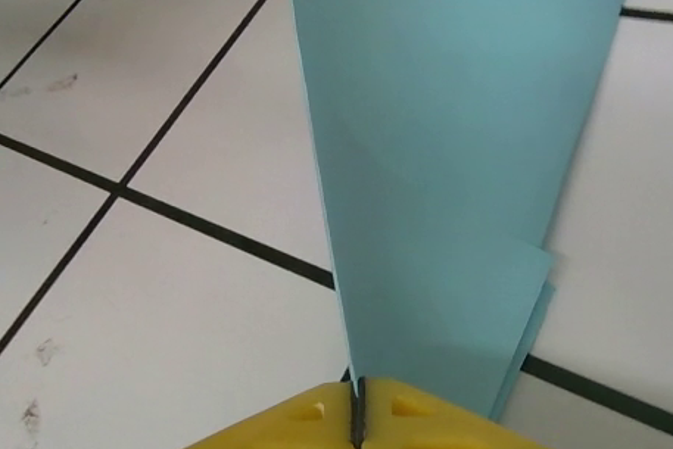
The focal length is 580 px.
<question>Which way is the paper located at <457, 13> from the fingertips, left or right, and how far, in cm? Round it. Answer in JSON. Use signs: + is right.</question>
<answer>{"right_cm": 3}</answer>
<question>How far forward until the jaws are level with the paper located at <457, 13>, in cm? Round it. Answer in JSON.</question>
<answer>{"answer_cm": 10}</answer>
<question>In this camera frame, is the paper located at <457, 13> above or below where the gripper is pointing, i.e. should it move up or down? Answer in JSON.</question>
<answer>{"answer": "up"}</answer>
